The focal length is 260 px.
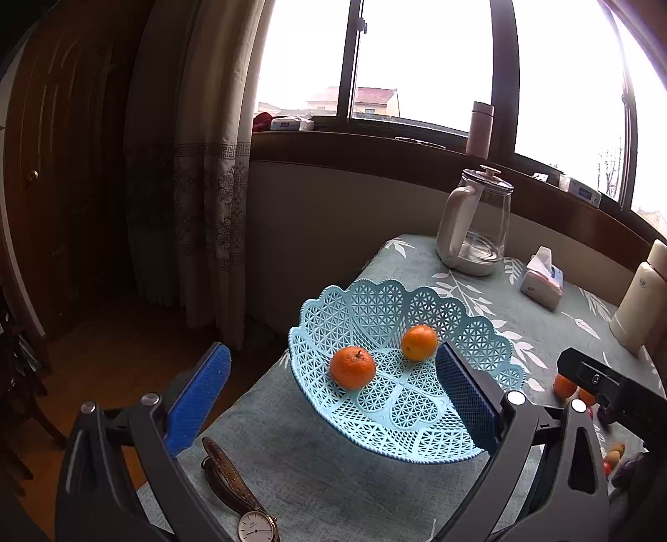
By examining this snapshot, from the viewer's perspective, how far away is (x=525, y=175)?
499 mm

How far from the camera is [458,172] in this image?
584 millimetres

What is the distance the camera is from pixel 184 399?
69 millimetres

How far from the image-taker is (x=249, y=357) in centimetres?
108.5

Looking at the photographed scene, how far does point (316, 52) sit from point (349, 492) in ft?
3.877

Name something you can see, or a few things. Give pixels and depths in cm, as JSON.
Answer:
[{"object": "light blue lattice basket", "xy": [417, 442], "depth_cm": 16.2}, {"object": "stem", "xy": [359, 354], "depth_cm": 20.8}]

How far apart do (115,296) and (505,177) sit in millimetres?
1965

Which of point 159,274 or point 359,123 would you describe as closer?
point 359,123

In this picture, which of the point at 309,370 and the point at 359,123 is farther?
the point at 359,123

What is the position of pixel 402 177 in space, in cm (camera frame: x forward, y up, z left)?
(66.3, 26.8, -20.0)

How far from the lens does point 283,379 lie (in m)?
0.226

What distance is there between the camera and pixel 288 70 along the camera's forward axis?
2.664ft

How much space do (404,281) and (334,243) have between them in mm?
482

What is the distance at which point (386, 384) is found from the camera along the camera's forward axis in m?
0.225

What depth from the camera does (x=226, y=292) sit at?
960 mm

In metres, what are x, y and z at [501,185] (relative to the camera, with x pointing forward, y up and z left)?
(0.372, 0.160, -0.309)

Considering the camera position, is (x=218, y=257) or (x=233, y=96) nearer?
(x=233, y=96)

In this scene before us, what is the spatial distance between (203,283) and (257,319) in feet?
1.020
